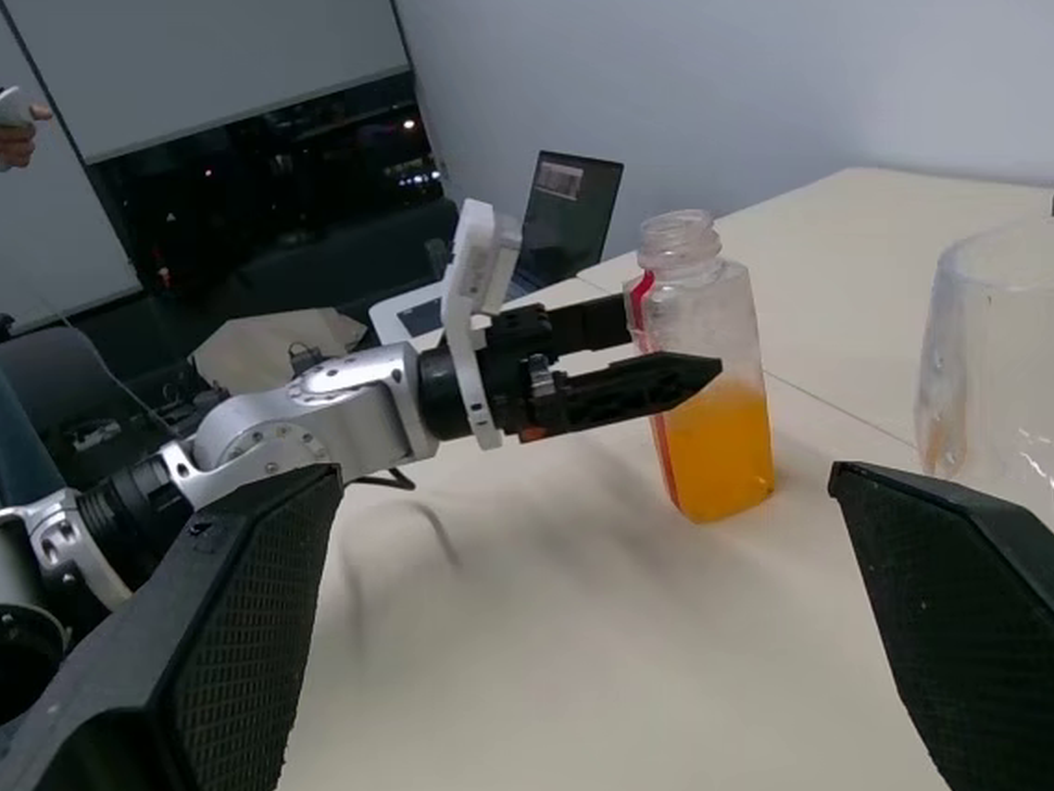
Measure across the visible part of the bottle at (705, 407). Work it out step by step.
Physical size ≈ 15.5 cm
Edge pixels: (676, 214), (722, 516)
Size in the image = √((722 − 676)² + (516 − 214)²) = 305 px
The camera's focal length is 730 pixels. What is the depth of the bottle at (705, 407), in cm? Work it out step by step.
Distance = focal length × physical size / size in the image = 730 × 15.5 / 305 = 37.1 cm
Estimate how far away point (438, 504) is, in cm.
46.0
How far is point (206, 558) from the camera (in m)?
0.071
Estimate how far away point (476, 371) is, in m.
0.331
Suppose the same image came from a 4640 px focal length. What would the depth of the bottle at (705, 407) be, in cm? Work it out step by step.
Distance = focal length × physical size / size in the image = 4640 × 15.5 / 305 = 235.8 cm
